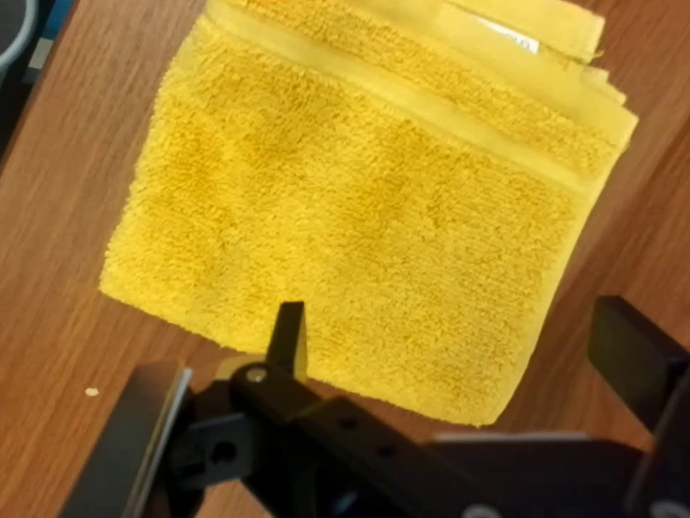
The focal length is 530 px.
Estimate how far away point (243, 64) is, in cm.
20.7
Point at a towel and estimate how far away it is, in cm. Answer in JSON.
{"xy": [360, 208], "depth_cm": 22.6}
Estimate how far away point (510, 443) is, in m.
0.09
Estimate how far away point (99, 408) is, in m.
0.24
